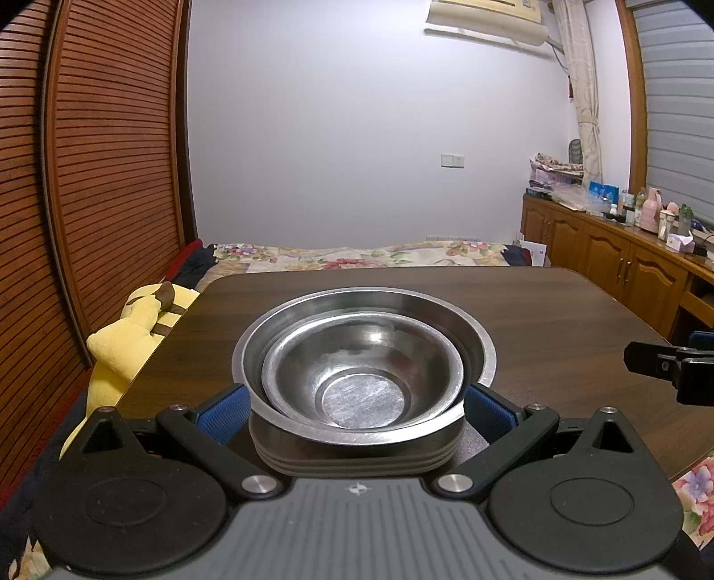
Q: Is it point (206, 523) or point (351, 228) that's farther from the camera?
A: Point (351, 228) sits farther back.
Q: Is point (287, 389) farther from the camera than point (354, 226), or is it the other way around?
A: Point (354, 226), I'd say.
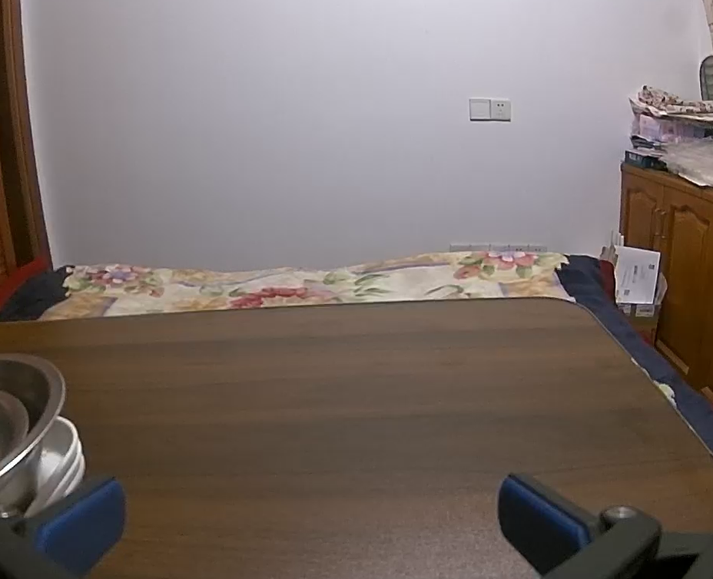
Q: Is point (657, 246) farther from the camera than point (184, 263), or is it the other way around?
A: Point (184, 263), I'd say.
